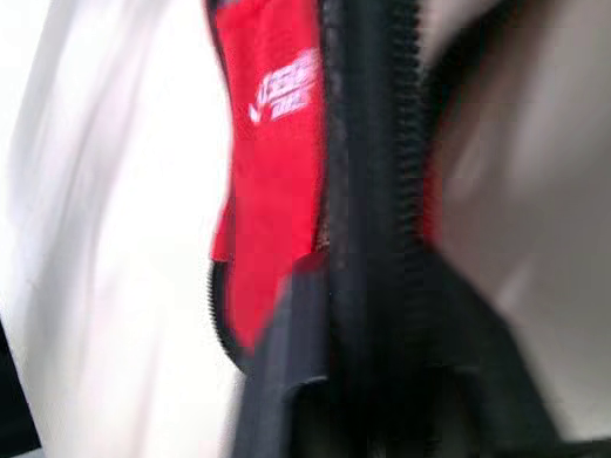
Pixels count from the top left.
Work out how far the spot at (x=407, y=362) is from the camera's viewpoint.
6.5 cm
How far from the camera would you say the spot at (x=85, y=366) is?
22.8 cm
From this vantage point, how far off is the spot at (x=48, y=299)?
27.2 cm
